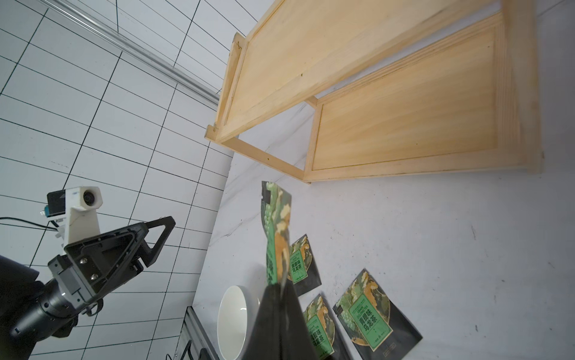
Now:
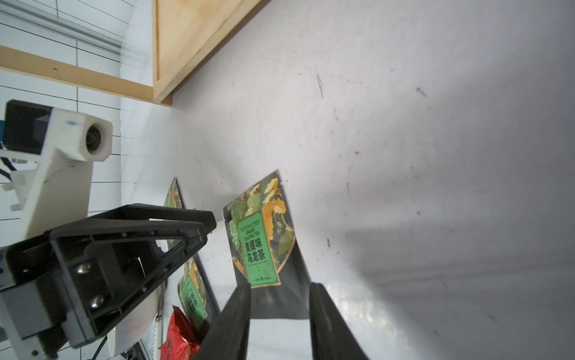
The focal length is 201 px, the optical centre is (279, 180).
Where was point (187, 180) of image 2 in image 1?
[322, 242]
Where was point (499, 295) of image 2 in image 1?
out of view
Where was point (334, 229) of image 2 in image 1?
[481, 320]
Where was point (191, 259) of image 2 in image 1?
[321, 302]
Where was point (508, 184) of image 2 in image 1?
out of view
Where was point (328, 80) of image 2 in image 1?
[480, 232]
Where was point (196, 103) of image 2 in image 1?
[342, 194]
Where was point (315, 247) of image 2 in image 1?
[463, 327]
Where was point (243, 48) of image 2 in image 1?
[401, 182]
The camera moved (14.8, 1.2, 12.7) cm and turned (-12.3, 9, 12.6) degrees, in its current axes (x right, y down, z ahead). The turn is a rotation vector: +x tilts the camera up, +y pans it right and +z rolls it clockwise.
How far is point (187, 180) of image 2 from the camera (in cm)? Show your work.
In image 1: (322, 242)
Lens distortion: small
Corrected for the turn = (322, 242) rotated by (12.3, -9, -12.6) degrees = (296, 190)
Parallax in x = 296 − 187 = 109 px
Pixels from centre = 296 − 279 = 17 px
Depth = (focal length × move right − pixels from centre × move ahead) ÷ parallax = (201 × 14.8 − 17 × 12.7) ÷ 109 = (2974.8 − 215.9) ÷ 109 = 2758.9 ÷ 109 = 25.3 cm
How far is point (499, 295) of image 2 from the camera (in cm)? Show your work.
In image 1: out of view, so can't triangulate
Depth by eye ≈ 6.9 cm
